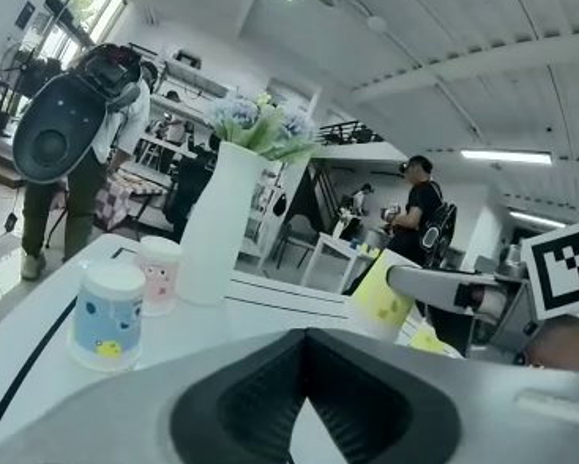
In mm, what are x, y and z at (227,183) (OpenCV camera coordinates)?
(-87, -67, 325)

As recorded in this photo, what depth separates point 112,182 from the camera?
1298 millimetres

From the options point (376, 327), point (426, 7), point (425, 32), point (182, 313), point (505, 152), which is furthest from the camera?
point (505, 152)

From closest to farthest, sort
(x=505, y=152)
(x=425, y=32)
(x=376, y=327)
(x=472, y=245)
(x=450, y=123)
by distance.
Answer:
(x=376, y=327)
(x=425, y=32)
(x=505, y=152)
(x=450, y=123)
(x=472, y=245)

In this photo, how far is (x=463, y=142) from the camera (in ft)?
10.546

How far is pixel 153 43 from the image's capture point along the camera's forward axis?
5474 millimetres

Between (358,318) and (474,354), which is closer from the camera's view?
(474,354)

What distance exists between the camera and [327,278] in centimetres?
370.4

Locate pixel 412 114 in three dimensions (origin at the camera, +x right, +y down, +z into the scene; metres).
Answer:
(1.919, -1.824, 3.191)

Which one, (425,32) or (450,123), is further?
(450,123)

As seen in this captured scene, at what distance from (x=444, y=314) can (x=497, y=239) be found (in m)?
6.216

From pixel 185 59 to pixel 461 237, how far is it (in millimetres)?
5587

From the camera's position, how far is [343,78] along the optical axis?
10.120 ft

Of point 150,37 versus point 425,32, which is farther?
point 150,37

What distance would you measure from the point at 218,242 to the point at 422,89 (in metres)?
3.343

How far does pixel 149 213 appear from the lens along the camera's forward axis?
2.480 meters

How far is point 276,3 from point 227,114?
286.6cm

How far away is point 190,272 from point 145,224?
275.1cm

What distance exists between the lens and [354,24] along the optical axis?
192.0 cm

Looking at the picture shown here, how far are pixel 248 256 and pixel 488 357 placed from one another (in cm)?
313.5

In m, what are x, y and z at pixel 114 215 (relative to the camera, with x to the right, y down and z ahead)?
(-1.068, -0.086, 1.277)

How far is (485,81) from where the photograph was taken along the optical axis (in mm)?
1780

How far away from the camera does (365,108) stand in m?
3.533
